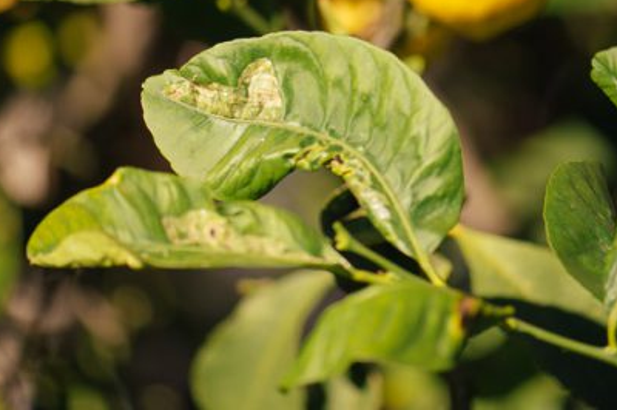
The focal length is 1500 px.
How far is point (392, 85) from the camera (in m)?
0.40
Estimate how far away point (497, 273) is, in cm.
52.6
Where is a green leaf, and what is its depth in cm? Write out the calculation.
Pixel: (315, 128)
Endpoints: (145, 82), (460, 171)
Apparent span = √((460 − 145)² + (171 − 82)²) = 327 px
True span ≈ 8.8 cm
Distance from the camera = focal length × true span ÷ apparent span = 1500 × 8.8 ÷ 327 = 40.4 cm
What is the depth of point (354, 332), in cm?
36.0
